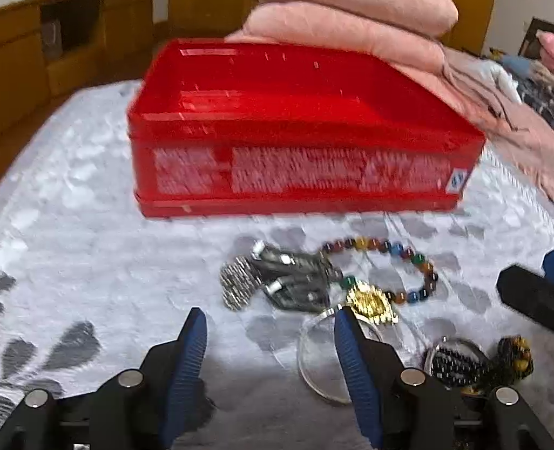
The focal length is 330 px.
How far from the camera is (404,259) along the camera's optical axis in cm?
19.6

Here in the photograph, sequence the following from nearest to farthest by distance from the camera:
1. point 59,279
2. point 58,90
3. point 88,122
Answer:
point 59,279 → point 88,122 → point 58,90

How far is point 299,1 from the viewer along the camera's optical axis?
0.818m

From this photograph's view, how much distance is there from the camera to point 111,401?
0.060 metres

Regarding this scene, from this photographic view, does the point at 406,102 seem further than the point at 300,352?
Yes

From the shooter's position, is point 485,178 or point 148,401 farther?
point 485,178

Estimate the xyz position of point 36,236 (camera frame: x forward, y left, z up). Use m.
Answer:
(0.171, 0.153, -0.007)

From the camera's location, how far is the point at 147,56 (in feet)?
7.171

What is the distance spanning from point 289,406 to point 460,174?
0.647ft

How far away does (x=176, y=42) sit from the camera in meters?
0.310

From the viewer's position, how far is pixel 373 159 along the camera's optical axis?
0.197m

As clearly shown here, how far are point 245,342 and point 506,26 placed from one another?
3.540 meters

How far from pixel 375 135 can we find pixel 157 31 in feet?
12.289

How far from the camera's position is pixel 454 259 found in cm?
20.1

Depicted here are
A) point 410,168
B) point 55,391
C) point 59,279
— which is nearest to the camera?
point 55,391

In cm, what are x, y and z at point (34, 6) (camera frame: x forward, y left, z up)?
(103.6, 118.8, 108.9)

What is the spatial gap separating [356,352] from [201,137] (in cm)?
12.9

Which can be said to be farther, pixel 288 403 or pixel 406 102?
pixel 406 102

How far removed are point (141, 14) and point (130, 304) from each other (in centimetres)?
273.3

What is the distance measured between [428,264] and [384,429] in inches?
5.73

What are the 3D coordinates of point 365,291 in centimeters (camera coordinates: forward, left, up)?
(16.5, -4.6, -3.4)

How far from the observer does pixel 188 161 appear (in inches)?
6.91

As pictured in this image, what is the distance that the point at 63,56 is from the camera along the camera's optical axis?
1.443 meters
